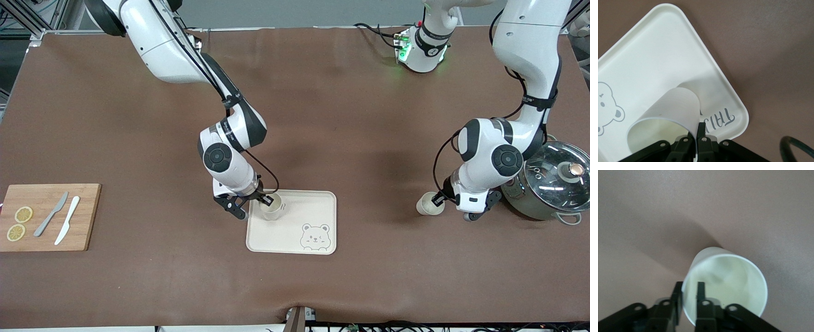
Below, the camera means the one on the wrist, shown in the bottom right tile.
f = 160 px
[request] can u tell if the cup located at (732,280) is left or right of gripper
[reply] right
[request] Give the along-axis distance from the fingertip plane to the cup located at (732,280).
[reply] 0.035 m
